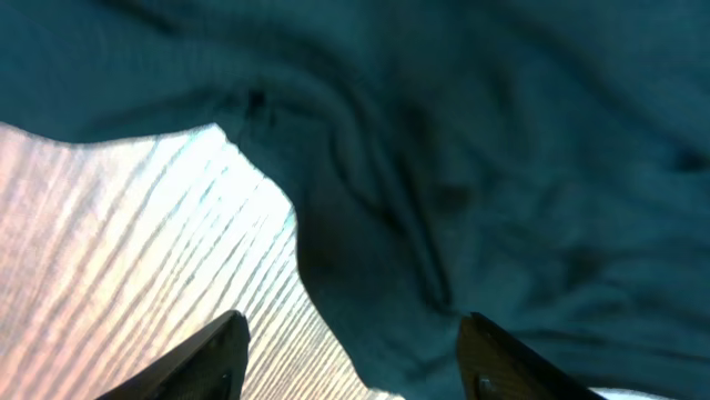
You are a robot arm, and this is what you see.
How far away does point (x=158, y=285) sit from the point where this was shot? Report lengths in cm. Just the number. 16.7
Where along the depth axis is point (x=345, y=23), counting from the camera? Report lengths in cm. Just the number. 11.6
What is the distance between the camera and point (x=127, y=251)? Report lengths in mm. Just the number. 163
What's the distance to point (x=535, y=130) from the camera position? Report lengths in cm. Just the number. 12.7
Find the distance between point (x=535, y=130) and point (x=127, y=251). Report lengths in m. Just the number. 0.178
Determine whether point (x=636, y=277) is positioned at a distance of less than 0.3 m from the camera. Yes.
